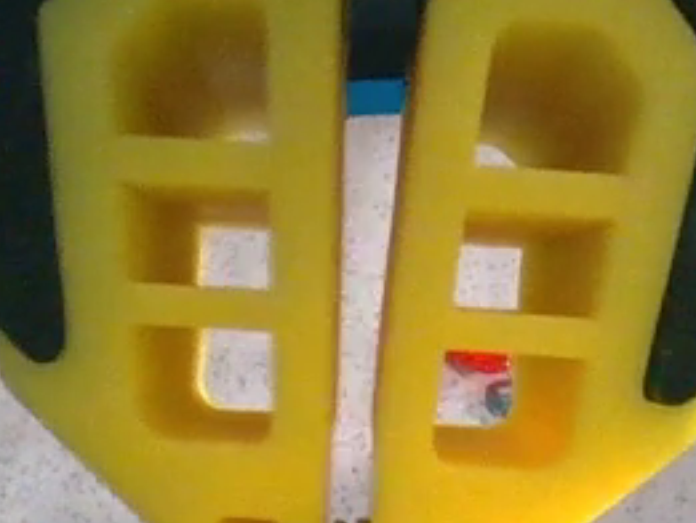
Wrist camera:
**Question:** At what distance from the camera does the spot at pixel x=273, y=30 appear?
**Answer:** Around 7.0 centimetres

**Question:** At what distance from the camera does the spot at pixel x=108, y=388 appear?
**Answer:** Around 7.7 centimetres

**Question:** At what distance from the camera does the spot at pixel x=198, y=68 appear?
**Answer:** Around 7.9 centimetres

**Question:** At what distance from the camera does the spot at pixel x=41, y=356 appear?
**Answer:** Around 7.7 centimetres

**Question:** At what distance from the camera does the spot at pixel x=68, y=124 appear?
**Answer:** Around 7.1 centimetres

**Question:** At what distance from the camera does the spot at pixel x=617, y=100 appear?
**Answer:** Around 7.3 centimetres

